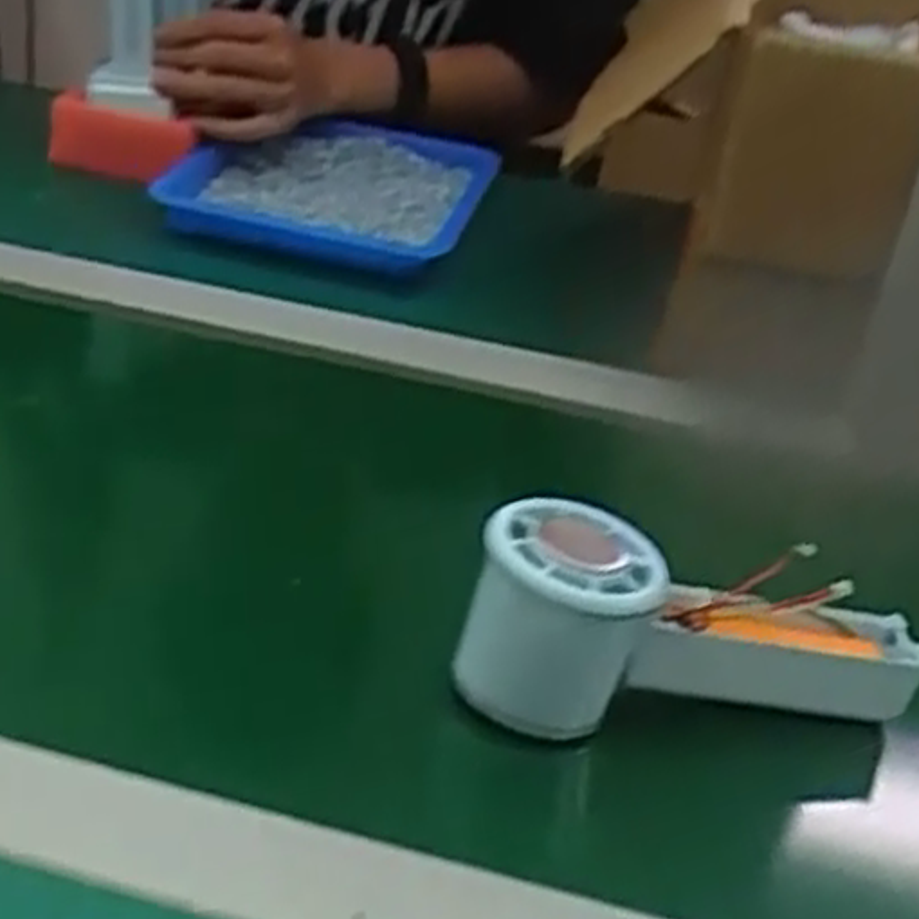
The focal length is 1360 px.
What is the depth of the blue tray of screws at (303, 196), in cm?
84.3
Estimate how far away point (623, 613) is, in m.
0.423
